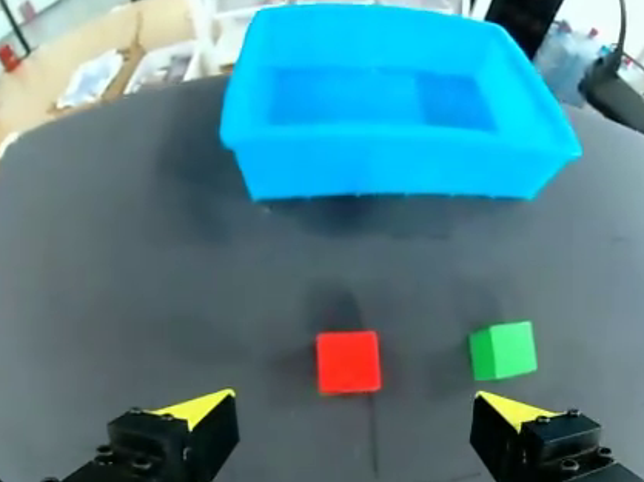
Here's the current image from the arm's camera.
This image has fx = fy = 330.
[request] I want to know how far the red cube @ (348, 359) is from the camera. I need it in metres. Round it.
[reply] 0.15 m, roughly.
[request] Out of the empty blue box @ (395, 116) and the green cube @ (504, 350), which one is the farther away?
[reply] The empty blue box sits farther back.
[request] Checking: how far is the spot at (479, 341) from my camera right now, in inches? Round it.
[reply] It's roughly 7 in from the lens.
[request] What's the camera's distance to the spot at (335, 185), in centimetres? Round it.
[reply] The camera is 21 cm from the spot at (335, 185).
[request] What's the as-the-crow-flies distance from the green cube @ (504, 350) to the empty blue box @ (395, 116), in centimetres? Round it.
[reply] Roughly 20 cm.
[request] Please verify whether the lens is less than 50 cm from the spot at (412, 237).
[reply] Yes
